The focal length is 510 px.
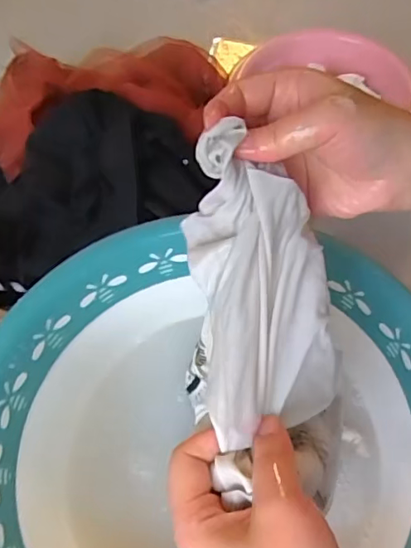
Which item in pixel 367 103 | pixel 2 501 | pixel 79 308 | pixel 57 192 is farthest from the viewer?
pixel 57 192

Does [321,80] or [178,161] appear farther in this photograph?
[178,161]

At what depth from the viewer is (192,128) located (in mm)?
767

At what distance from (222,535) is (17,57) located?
92.3cm

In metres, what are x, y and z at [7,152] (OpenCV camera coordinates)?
(-0.324, -0.198, 0.925)

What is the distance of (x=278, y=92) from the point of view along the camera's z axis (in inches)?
11.66

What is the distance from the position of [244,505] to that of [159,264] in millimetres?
257

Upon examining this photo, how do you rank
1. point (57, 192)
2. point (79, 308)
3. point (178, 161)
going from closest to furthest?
point (79, 308) < point (178, 161) < point (57, 192)

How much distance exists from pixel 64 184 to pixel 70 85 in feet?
0.760

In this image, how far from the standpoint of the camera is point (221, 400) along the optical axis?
247 millimetres

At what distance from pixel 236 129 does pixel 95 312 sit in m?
0.238

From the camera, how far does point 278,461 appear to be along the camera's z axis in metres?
0.230

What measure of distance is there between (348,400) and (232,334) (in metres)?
0.247

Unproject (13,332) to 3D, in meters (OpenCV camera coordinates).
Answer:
(-0.145, 0.046, 0.406)

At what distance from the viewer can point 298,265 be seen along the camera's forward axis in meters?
0.274

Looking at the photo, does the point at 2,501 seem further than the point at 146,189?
No

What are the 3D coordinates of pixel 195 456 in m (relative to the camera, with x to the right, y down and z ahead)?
(-0.005, 0.091, 0.247)

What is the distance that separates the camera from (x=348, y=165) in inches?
10.87

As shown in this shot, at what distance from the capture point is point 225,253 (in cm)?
27.9

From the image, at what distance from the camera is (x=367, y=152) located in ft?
0.886

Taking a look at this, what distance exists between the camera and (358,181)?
286mm

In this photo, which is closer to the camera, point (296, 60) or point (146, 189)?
point (146, 189)

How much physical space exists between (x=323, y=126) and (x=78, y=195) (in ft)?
2.004
